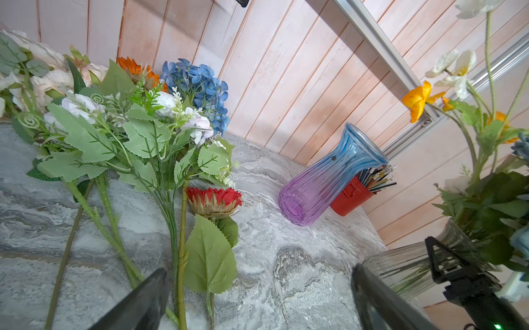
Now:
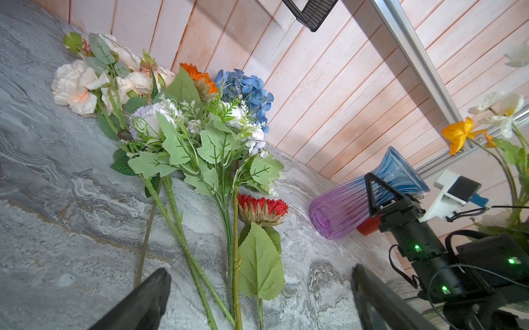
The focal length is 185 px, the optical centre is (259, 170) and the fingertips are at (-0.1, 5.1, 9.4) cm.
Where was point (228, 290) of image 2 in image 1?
[173, 289]
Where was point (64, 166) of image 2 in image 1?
out of view
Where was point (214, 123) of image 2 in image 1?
[130, 112]
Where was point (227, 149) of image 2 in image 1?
[160, 141]
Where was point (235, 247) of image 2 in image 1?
[181, 243]
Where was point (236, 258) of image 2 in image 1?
[182, 254]
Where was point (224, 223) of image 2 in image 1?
[167, 220]
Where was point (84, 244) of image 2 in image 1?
out of view
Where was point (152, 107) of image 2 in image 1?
[61, 103]
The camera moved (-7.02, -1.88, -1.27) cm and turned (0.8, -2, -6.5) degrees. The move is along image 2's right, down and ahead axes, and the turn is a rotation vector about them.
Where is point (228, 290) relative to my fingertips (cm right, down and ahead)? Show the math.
Same point in image 1: (173, 289)
Lens distortion: small
With the camera's turn undone = (173, 289) rotated by (-0.8, 2, 6.5) degrees = (167, 281)
Parallax in x = 167 − 228 = -61 px
Pixels from centre = 167 − 259 = -92 px
Depth = (focal length × move right − pixels from centre × move ahead) ÷ parallax = (185 × (-7.02) − (-92) × (-1.27)) ÷ (-61) = (-1298.7 − 116.84) ÷ (-61) = -1415.54 ÷ (-61) = 23.2 cm
Right of the camera ≈ -3.8 cm
Down from the camera ≈ 14.1 cm
From the fingertips = (right, down, depth) − fingertips = (-3.8, 14.1, 23.2) − (-0.1, 5.1, 9.4) = (-3.7, 9.0, 13.8) cm
Would closing now pinch that exact spot? no
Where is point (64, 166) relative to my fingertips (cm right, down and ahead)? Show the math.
Same point in image 1: out of view, so can't triangulate
Estimated depth ≈ 20.9 cm
Right of the camera = (x − centre x) × depth ÷ focal length = (64 − 259) × 20.9 ÷ 185 = -22.0 cm
Down from the camera = (y − centre y) × depth ÷ focal length = (166 − 170) × 20.9 ÷ 185 = -0.5 cm
From the fingertips = (right, down, depth) − fingertips = (-22.0, -0.5, 20.9) − (-0.1, 5.1, 9.4) = (-21.9, -5.6, 11.5) cm
Would closing now pinch that exact spot? no
